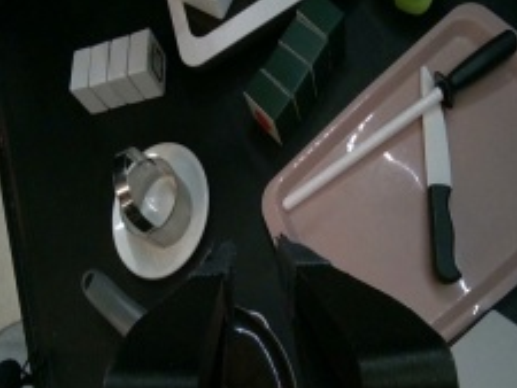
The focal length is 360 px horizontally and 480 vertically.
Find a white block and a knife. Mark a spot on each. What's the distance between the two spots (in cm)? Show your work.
White block: at (145, 56), depth ≈ 35.7 cm
Knife: at (437, 161), depth ≈ 27.7 cm
Gap in the image plane ≈ 26.1 cm
Depth gap = 35.7 − 27.7 = 8.0 cm
Total distance = √(gap in the image plane² + depth gap²) = √(26.1² + 8.0²) = 27.3 cm
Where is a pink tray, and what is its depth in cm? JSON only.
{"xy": [371, 223], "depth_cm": 29.0}
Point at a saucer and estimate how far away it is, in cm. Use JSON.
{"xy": [145, 260], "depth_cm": 34.1}
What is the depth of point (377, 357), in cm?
7.3
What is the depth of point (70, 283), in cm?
37.1
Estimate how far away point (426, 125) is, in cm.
28.7
